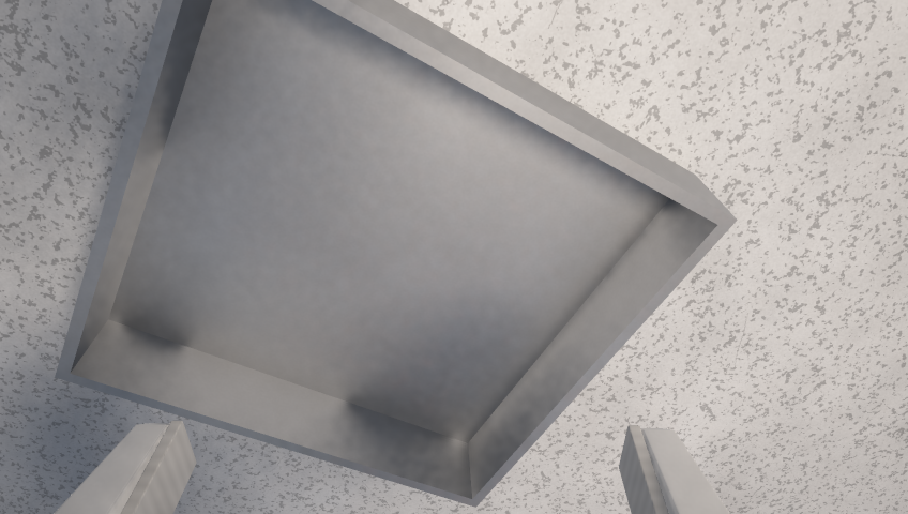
So if I just push forward from here, do I pass within 2.3 cm of the spot at 275,269?
No
pointing at the spot at 808,57: required horizontal and vertical move
Round it. Answer in a sentence.
Correction is 10 cm to the right and 6 cm up.
How much must you move, and which ways, to put your fingers on the tray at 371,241? Round it. Reply in plain English.
2 cm to the left, 1 cm up and 7 cm forward, relative to the hand.
